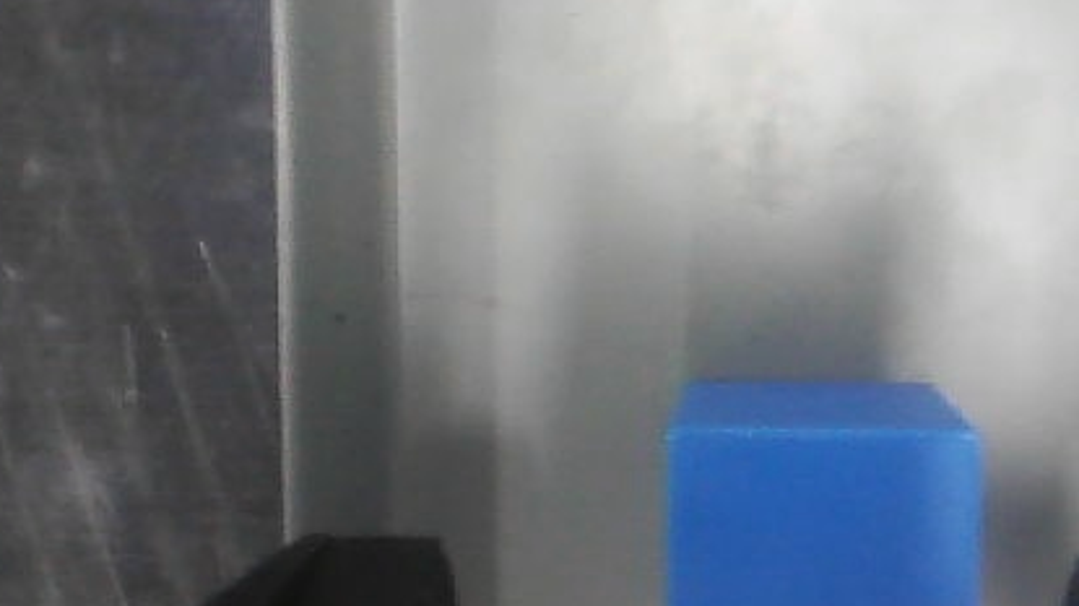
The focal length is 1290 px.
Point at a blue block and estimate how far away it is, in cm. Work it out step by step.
Position in the image: (822, 498)
Edges: (669, 556), (978, 556)
Size in the image = 978 - 669 = 309 px
Actual size ≈ 3.3 cm
Distance = focal length · actual size / size in the image = 1290 · 3.3 / 309 = 13.8 cm
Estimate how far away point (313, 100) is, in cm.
16.3
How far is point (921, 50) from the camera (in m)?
0.17
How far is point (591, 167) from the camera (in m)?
0.17
